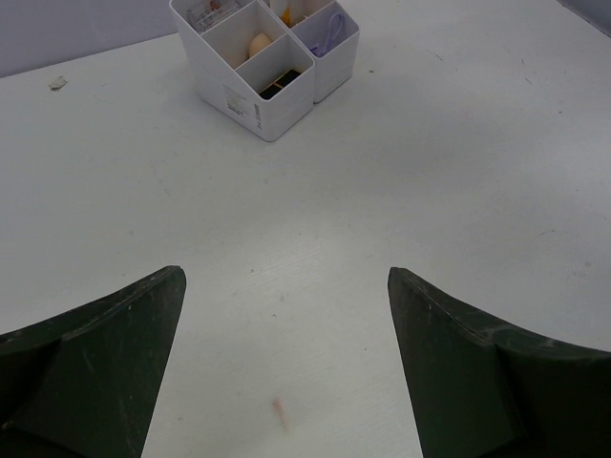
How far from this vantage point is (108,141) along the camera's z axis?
19.61 inches

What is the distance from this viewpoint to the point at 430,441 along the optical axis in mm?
102

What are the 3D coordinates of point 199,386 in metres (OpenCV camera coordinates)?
(-0.092, 0.143, 0.345)

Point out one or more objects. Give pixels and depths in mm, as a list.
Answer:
- box [242,95]: 444 mm
- black-gold lipstick [278,81]: 478 mm
- sponge [259,45]: 475 mm

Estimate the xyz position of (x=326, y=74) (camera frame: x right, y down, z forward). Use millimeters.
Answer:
(38, -208, 491)

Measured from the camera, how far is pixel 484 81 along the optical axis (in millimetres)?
544

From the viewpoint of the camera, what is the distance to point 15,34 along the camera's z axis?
1.750ft

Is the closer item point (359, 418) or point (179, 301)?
point (179, 301)

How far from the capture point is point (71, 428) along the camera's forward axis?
0.260ft

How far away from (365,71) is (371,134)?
0.127 metres

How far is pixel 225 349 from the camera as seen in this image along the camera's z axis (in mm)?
362

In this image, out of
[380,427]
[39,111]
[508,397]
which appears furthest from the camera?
[39,111]

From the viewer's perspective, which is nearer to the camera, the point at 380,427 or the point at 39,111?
the point at 380,427

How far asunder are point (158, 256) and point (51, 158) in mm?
221

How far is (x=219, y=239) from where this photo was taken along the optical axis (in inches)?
16.62

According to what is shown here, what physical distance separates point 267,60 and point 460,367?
1.469 feet

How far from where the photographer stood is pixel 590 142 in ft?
1.583

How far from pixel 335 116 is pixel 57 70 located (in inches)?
17.21
